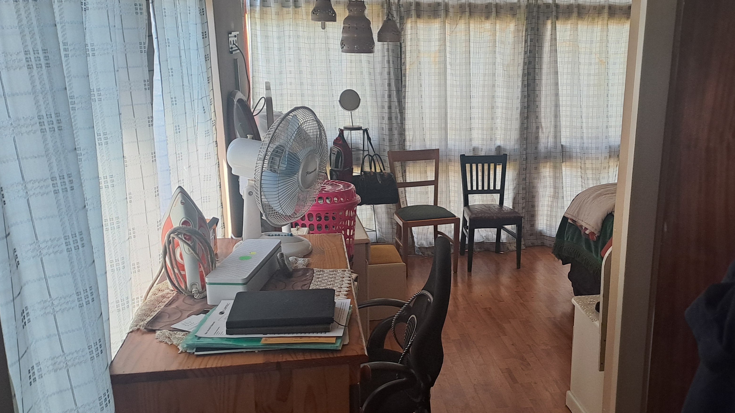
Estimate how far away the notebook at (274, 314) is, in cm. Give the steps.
Endpoints: (228, 313), (334, 310)
Real size ≈ 23.0 cm
Apparent size = √((334 − 228)² + (313 − 310)²) = 106 px
Focal length ≈ 680 px
Depth = focal length × real size / apparent size = 680 × 23.0 / 106 = 147.5 cm
